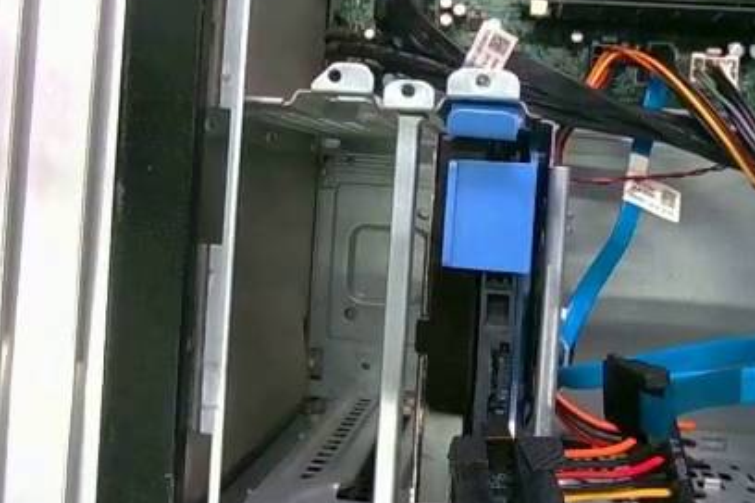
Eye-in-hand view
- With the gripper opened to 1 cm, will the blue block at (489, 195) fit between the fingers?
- no
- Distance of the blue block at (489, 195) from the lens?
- Maybe 17.7 cm.
